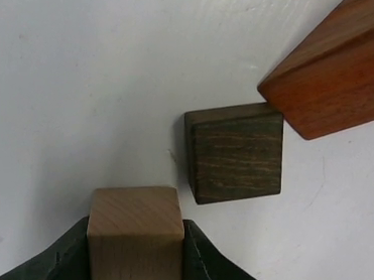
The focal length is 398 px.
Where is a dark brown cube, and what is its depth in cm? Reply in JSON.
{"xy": [235, 152], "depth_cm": 12.9}
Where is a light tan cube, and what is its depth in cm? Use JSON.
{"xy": [135, 246], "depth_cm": 12.4}
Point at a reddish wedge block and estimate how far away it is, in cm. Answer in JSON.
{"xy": [371, 59], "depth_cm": 10.6}
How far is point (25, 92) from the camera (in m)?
0.129
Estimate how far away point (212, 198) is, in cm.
13.6
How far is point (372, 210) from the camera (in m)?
0.160
